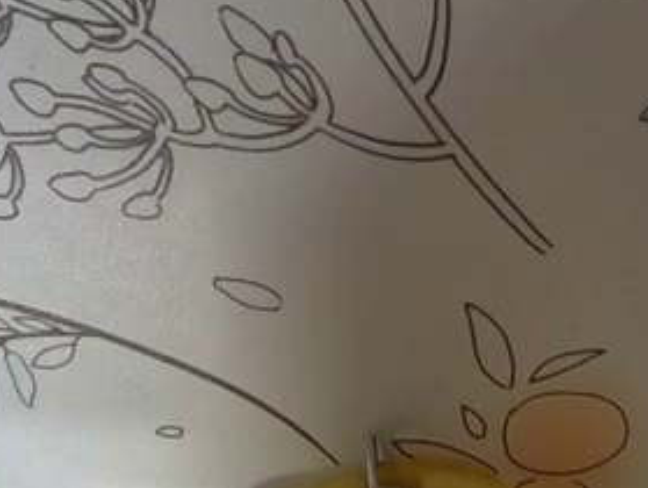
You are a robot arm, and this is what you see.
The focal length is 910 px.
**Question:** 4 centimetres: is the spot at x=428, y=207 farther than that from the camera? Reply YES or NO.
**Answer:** YES.

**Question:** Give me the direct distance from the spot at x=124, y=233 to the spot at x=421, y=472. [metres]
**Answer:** About 0.04 metres.

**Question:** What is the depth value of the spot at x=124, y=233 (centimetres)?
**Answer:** About 9 centimetres.

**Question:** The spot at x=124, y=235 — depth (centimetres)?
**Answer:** About 9 centimetres.

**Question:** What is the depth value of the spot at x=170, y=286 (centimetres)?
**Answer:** About 9 centimetres.

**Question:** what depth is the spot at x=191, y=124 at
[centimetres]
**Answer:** About 8 centimetres.

